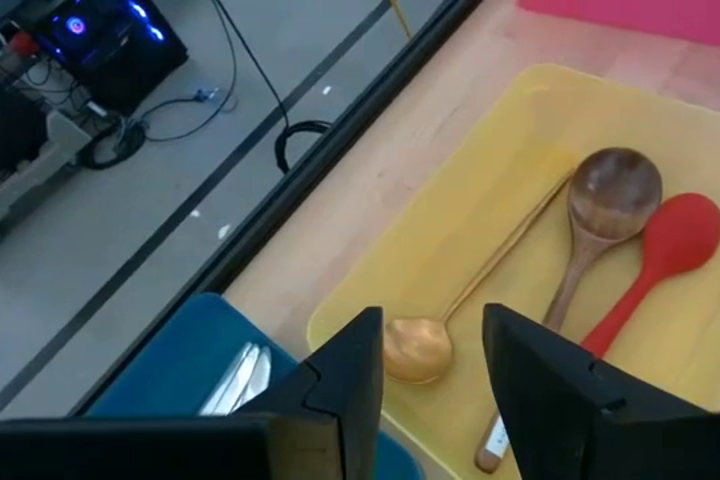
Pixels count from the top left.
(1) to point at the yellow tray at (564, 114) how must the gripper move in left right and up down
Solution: right by 125 mm, up by 37 mm
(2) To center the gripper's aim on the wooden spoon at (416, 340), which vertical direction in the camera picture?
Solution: down
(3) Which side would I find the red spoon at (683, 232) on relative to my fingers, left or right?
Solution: right
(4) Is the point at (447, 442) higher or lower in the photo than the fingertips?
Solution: lower
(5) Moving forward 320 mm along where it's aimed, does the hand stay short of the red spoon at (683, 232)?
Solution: no
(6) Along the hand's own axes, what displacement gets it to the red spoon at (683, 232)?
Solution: right by 173 mm, down by 28 mm, forward by 158 mm
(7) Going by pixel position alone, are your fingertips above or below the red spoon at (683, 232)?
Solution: below
